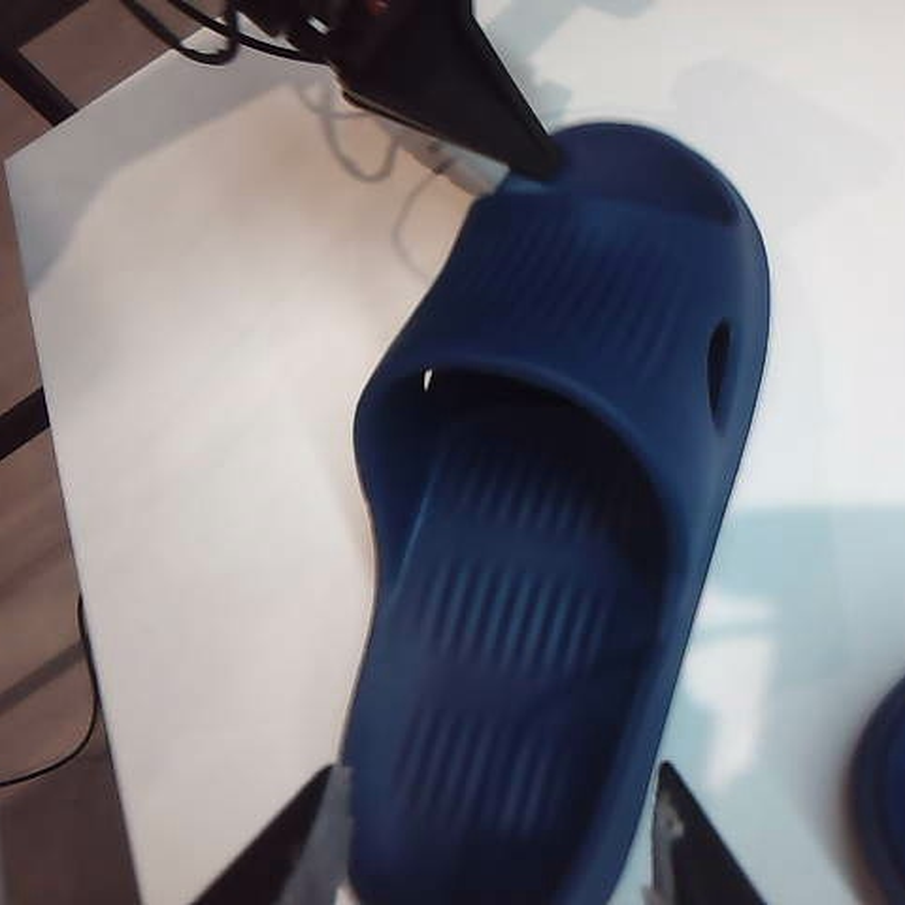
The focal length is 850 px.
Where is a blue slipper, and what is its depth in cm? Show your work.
Position in the image: (540, 432)
Edges: (361, 474), (706, 571)
Size in the image = √((706 − 361)² + (571 − 474)²) = 358 px
True size ≈ 10.9 cm
Distance from the camera = focal length × true size ÷ size in the image = 850 × 10.9 ÷ 358 = 25.9 cm
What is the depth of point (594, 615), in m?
0.252
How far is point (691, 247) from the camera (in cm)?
27.7
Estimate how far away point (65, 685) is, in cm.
122.9
